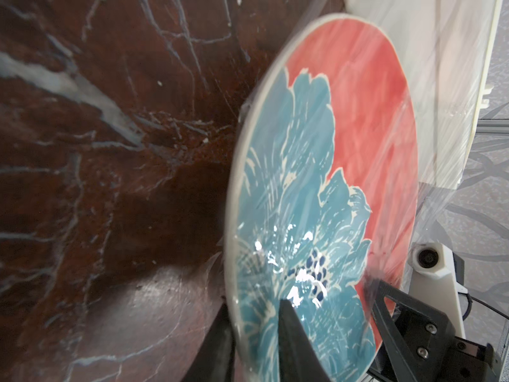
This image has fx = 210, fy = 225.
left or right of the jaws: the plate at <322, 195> right
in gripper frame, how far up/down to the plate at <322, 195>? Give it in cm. up 2.3 centimetres
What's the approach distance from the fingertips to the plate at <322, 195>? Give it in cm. approx. 5.8 centimetres
